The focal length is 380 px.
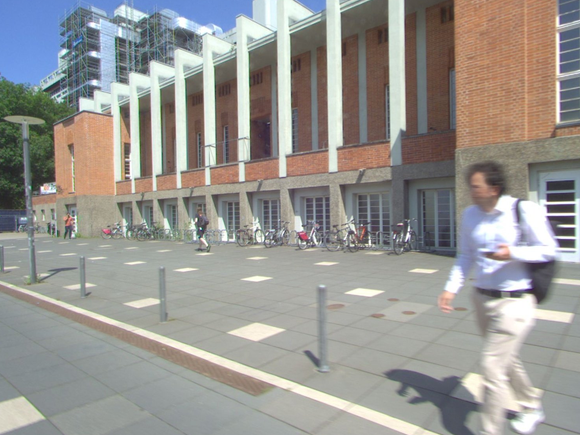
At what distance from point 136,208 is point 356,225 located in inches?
715

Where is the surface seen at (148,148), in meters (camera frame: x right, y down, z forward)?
(-11.60, -5.43, 31.97)

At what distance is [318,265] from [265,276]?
1.98 metres

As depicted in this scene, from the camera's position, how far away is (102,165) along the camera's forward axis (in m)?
29.5

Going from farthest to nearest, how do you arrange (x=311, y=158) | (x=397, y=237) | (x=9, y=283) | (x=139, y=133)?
(x=139, y=133) > (x=311, y=158) > (x=397, y=237) > (x=9, y=283)

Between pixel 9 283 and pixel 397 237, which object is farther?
pixel 397 237

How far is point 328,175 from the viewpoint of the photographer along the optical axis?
16791 mm

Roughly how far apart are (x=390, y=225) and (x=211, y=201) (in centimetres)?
1117

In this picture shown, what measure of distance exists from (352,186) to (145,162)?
21.5m

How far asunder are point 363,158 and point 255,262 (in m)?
6.46

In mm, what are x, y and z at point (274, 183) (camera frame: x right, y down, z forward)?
(-756, -1586, 18964)

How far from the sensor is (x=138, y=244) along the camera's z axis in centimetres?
2074

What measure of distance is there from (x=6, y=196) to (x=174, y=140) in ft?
131

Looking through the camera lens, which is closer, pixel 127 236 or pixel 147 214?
pixel 127 236

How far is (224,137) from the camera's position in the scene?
2566 centimetres

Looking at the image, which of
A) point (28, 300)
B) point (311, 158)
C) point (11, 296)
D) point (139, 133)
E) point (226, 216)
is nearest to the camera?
point (28, 300)

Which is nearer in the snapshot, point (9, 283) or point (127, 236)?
point (9, 283)

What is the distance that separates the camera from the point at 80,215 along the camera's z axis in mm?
29610

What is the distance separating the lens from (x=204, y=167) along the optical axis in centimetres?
2691

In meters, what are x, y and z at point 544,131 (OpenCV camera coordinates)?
(6.63, -2.16, 9.81)

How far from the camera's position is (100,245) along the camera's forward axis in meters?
20.8

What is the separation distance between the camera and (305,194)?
18335 millimetres

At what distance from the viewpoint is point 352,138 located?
18.9 metres
